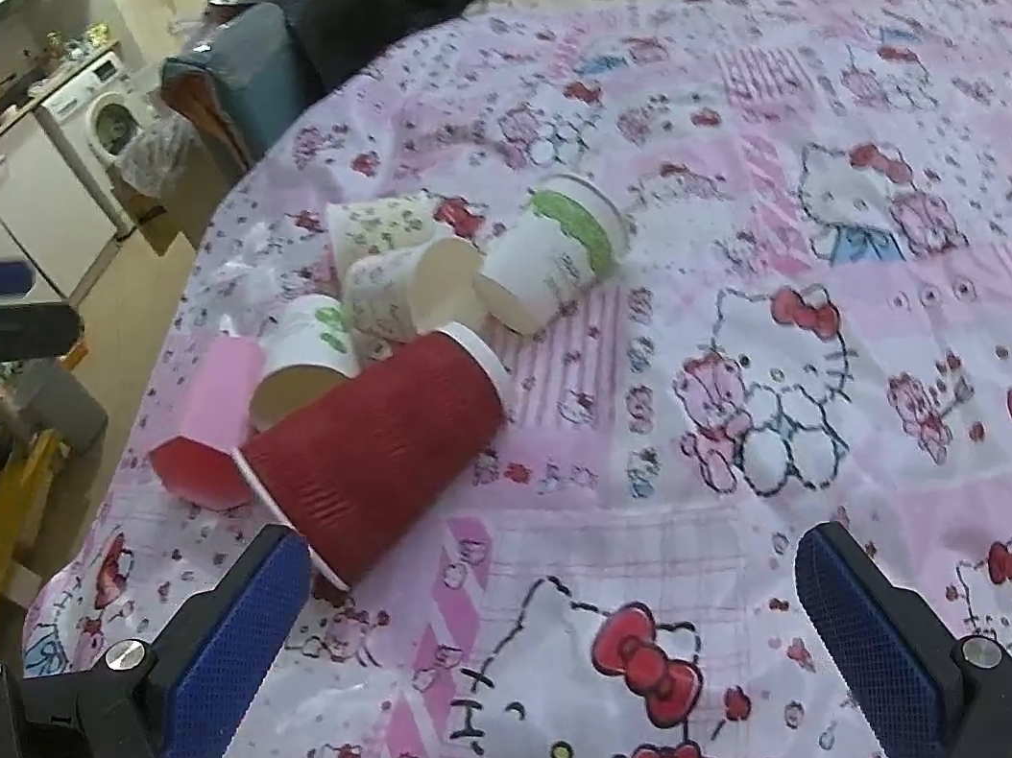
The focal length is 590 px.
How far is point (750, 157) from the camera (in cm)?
42.8
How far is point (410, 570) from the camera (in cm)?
27.6
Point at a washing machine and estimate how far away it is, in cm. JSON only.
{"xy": [98, 109], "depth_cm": 198.9}
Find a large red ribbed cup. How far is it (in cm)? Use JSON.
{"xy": [349, 469], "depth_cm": 24.6}
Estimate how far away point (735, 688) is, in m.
0.198
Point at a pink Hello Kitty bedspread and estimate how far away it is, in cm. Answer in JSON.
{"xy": [925, 296], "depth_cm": 29.7}
